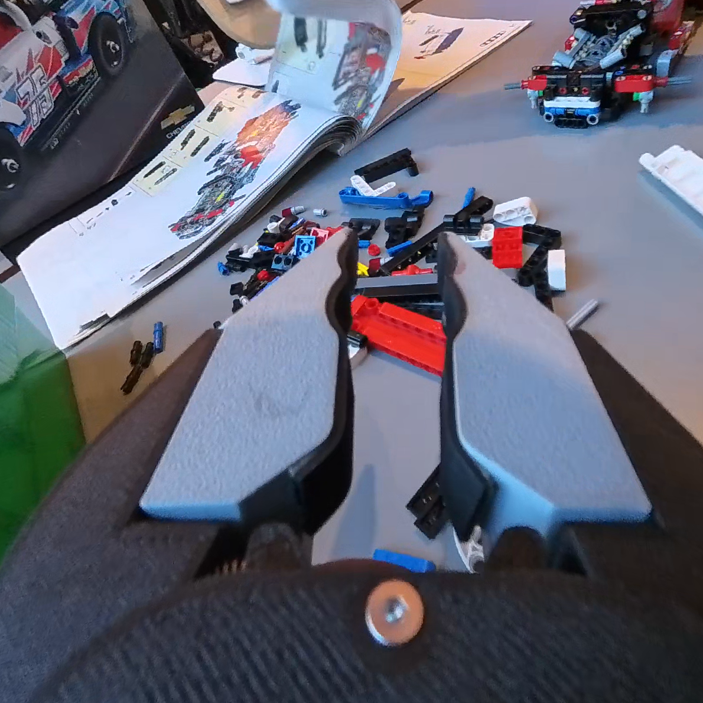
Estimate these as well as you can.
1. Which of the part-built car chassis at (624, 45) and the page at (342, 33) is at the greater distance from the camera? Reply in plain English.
Looks like the page.
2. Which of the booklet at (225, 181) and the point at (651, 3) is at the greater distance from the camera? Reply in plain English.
Looks like the booklet at (225, 181).
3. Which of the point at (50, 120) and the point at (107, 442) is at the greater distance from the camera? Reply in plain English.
Looks like the point at (50, 120).
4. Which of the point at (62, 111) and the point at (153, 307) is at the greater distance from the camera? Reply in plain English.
Looks like the point at (62, 111).
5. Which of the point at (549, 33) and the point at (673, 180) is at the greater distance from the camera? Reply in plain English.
Looks like the point at (549, 33).
